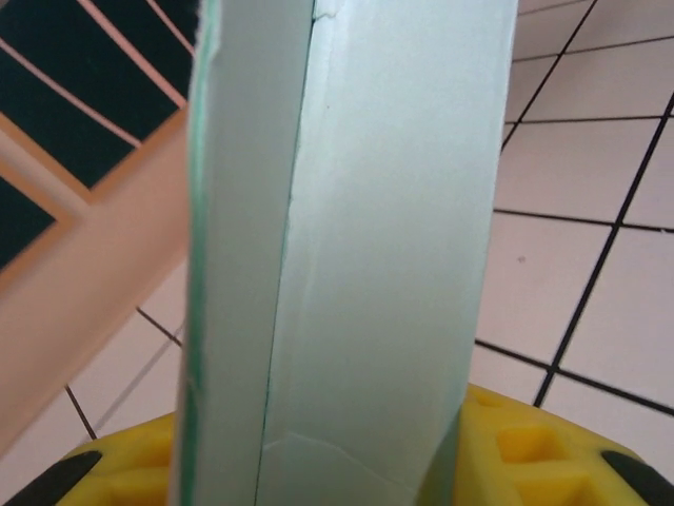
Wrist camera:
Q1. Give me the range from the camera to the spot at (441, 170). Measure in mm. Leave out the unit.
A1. 75

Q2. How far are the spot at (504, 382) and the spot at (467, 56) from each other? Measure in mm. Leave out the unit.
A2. 184

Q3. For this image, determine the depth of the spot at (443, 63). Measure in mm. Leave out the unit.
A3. 75

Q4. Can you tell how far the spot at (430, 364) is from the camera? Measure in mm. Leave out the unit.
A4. 73

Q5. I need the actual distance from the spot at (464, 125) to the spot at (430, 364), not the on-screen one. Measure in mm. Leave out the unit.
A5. 44

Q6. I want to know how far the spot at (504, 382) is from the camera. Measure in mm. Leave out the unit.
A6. 215

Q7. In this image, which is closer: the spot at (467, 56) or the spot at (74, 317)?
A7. spot at (467, 56)

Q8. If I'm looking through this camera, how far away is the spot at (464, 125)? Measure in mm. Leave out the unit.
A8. 76

